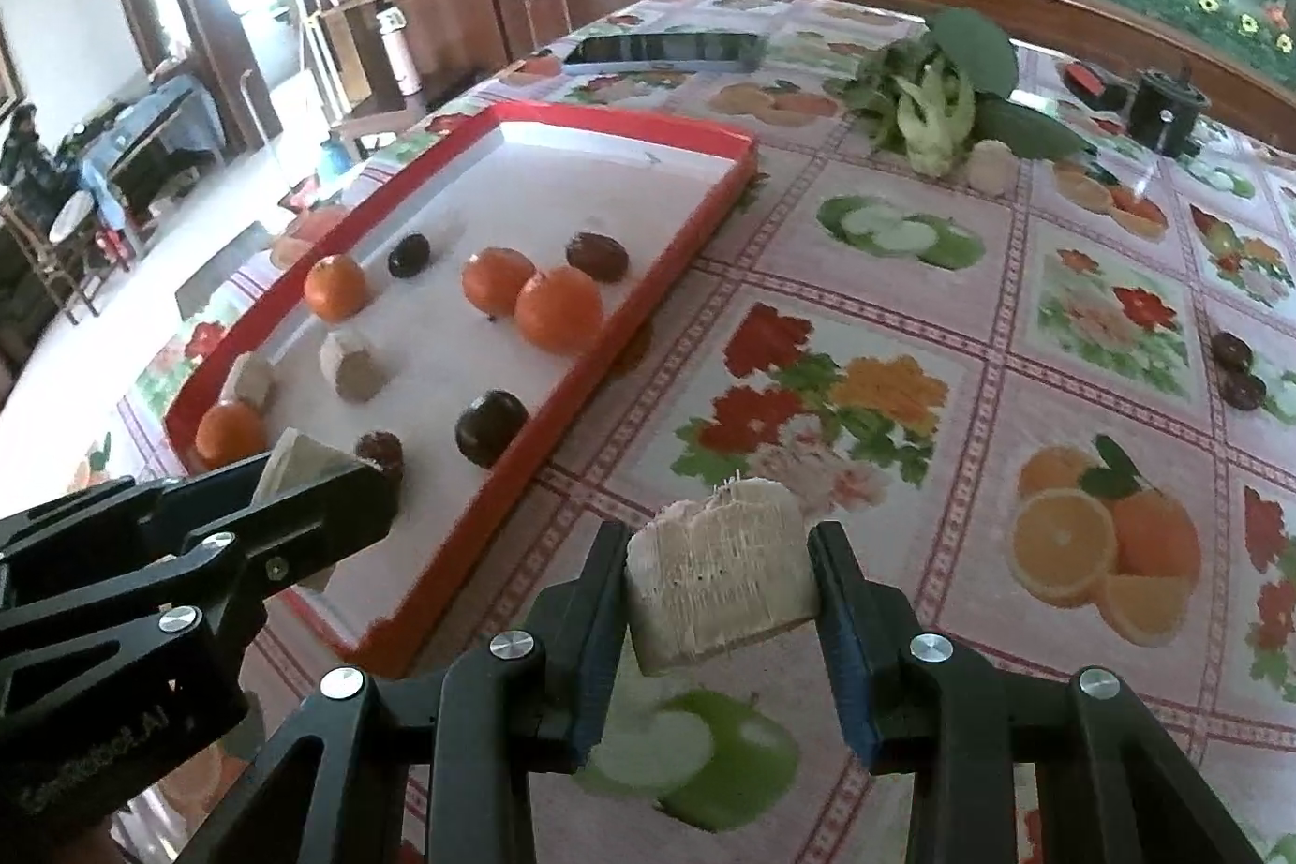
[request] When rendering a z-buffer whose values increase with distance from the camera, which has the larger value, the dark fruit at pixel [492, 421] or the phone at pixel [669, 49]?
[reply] the phone
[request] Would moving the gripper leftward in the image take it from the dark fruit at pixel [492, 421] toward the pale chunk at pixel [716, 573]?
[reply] no
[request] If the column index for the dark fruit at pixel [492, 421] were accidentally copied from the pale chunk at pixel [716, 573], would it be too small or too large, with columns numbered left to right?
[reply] too large
